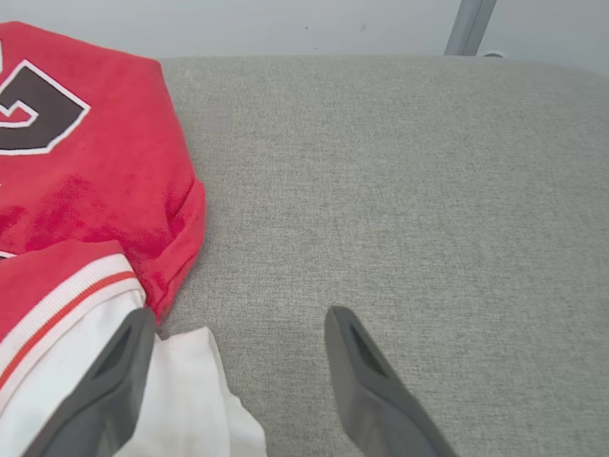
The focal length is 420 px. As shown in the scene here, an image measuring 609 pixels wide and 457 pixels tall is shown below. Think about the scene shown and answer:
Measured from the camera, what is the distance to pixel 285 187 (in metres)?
0.24

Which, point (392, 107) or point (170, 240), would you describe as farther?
point (392, 107)

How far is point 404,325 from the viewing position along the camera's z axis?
200 millimetres

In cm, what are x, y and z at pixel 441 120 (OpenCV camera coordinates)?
(9.1, -7.3, 30.9)

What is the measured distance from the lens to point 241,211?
0.23 meters

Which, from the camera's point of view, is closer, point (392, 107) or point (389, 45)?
point (392, 107)

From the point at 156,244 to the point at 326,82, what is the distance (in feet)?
0.65

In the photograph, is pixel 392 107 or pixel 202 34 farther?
pixel 202 34

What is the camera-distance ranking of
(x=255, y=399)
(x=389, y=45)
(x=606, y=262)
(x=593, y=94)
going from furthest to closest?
(x=389, y=45) > (x=593, y=94) > (x=606, y=262) > (x=255, y=399)

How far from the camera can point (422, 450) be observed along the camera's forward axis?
0.233 ft

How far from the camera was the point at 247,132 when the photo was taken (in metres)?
0.28

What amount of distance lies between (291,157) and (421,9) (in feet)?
1.14

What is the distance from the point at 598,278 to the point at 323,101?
19.2cm

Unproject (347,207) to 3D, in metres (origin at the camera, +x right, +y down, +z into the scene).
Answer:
(0.023, -0.011, 0.241)

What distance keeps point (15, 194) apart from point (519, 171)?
0.29m

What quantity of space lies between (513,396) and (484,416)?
0.055 feet

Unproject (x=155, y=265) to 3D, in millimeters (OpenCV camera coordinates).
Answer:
(-71, 18, 192)

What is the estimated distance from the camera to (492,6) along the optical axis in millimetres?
545

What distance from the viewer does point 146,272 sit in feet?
0.62

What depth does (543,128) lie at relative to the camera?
320mm

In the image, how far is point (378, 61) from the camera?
0.36 meters

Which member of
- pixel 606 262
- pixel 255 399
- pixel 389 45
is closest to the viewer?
pixel 255 399

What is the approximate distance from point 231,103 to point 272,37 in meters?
0.24
